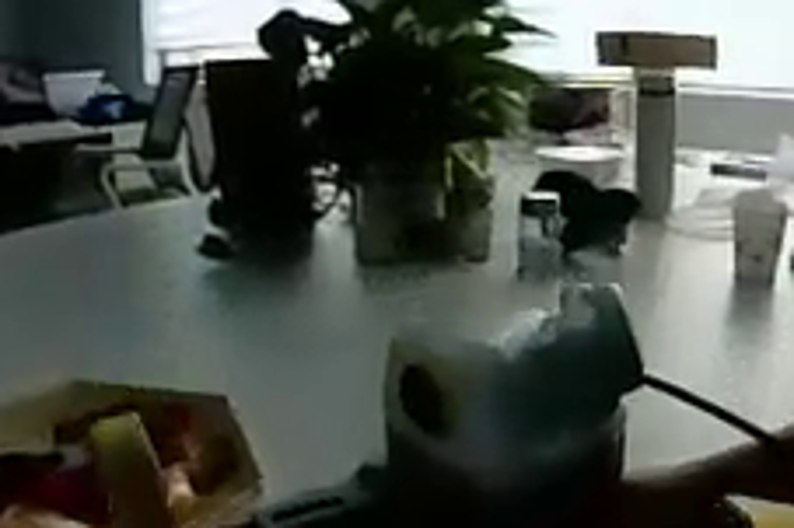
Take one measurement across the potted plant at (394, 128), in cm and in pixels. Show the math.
Actual size: about 28.7 cm
Edge pixels: (323, 161), (524, 71)
Size in pixels = sqrt((524 - 323)^2 + (161 - 71)^2) = 220 px
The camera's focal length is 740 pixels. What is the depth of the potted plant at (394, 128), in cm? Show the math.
Depth = focal length * actual size / size in pixels = 740 * 28.7 / 220 = 96.5 cm
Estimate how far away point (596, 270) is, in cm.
80.7
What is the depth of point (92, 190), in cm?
278.4
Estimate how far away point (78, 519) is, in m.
0.34
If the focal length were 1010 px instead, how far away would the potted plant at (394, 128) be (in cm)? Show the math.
Depth = focal length * actual size / size in pixels = 1010 * 28.7 / 220 = 131.8 cm
